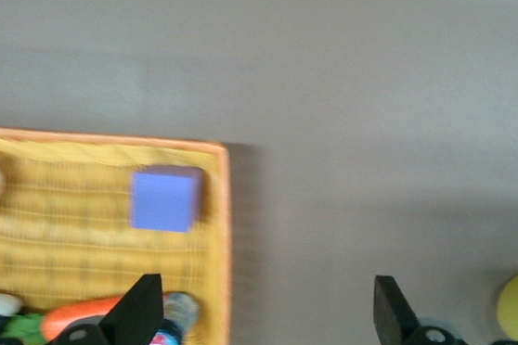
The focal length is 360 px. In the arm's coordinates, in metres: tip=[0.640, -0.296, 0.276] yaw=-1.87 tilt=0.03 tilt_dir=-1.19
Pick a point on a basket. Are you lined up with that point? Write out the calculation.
Basket: at (66, 247)
Where the gripper would land: (277, 195)
Offset right in the image ~ -0.263 m
Offset up in the image ~ -0.060 m
Image right, in the arm's axes = (cos(yaw), sin(yaw)) = (cos(-1.87), sin(-1.87)) = (-0.295, -0.956)
Image up, in the arm's axes = (-sin(yaw), cos(yaw)) = (0.956, -0.295)
Move = offset right * image right + offset up * image up = -0.263 * (-0.295, -0.956) + (-0.060) * (0.956, -0.295) = (0.020, 0.269) m
New position = tip + move = (0.640, -0.296) + (0.020, 0.269) = (0.660, -0.027) m
Distance to move = sqrt(0.020**2 + 0.269**2) = 0.270 m
Lined up (within 0.02 m)? 0.270 >= 0.02, so no
